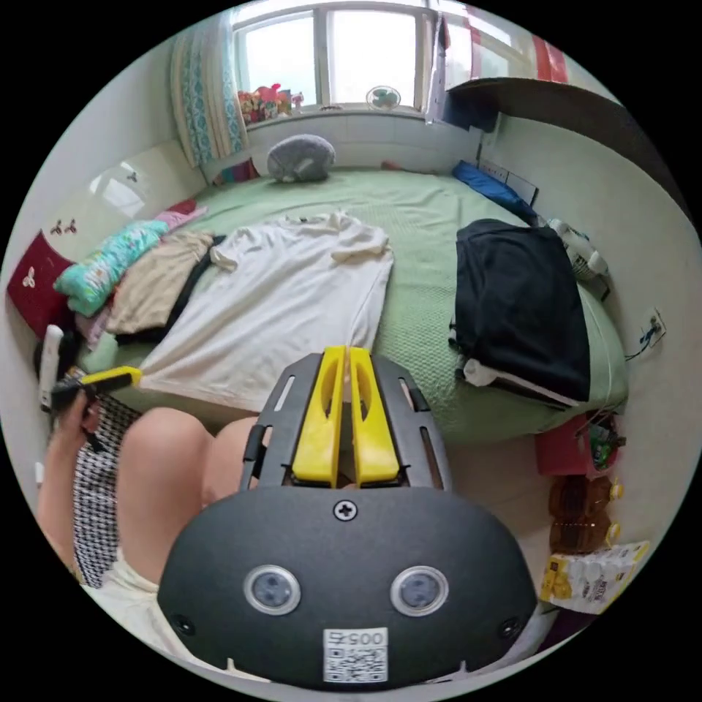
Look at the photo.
Find the distance between the point at <520, 341> and the camera.
=> approx. 0.219 m
Find the distance between the point at <475, 241> and the camera.
=> approx. 0.318 m
Find the distance between the point at <473, 217> and the camera.
=> approx. 0.556 m
Find the distance between the point at <245, 319> and the camera.
=> approx. 0.350 m
Find the distance between the point at <208, 333> and the camera.
=> approx. 0.338 m
Find the distance between the point at <302, 183> and the camera.
=> approx. 0.865 m
depth from camera for the point at <377, 189>
=> approx. 0.731 m
So how far is the point at <302, 183> from the point at <475, 241>?
=> approx. 1.035 m
